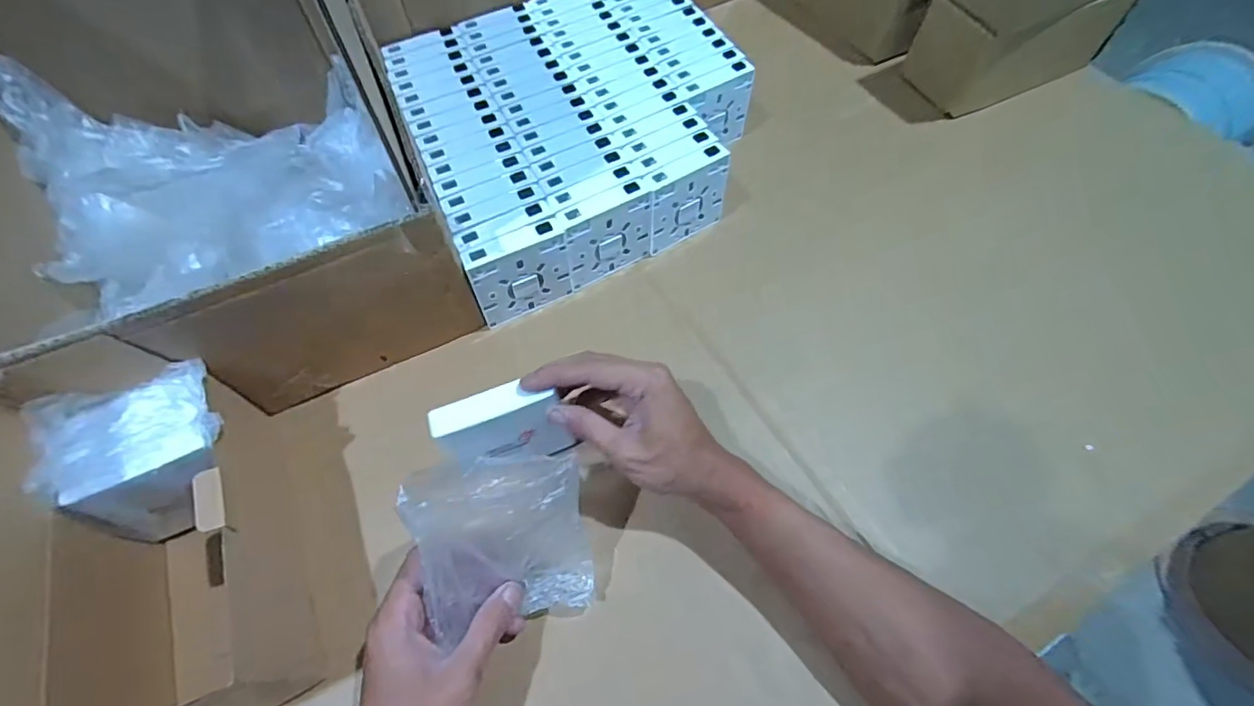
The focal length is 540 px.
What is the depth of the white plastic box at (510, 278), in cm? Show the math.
Edges: (472, 289), (568, 252)
True span: about 9.1 cm
Span in pixels = sqrt((568 - 472)^2 + (289 - 252)^2) = 103 px
Distance from the camera = focal length * true span / span in pixels = 540 * 9.1 / 103 = 47.7 cm
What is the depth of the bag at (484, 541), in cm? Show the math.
Edges: (399, 517), (578, 468)
True span: about 11.3 cm
Span in pixels = sqrt((578 - 399)^2 + (517 - 468)^2) = 186 px
Distance from the camera = focal length * true span / span in pixels = 540 * 11.3 / 186 = 32.8 cm
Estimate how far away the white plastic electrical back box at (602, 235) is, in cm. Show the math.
Edges: (650, 193), (571, 290)
True span: about 11.5 cm
Span in pixels = sqrt((650 - 571)^2 + (290 - 193)^2) = 125 px
Distance from the camera = focal length * true span / span in pixels = 540 * 11.5 / 125 = 49.7 cm
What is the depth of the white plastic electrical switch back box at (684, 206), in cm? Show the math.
Edges: (719, 144), (649, 254)
True span: about 12.5 cm
Span in pixels = sqrt((719 - 649)^2 + (254 - 144)^2) = 130 px
Distance from the camera = focal length * true span / span in pixels = 540 * 12.5 / 130 = 51.9 cm
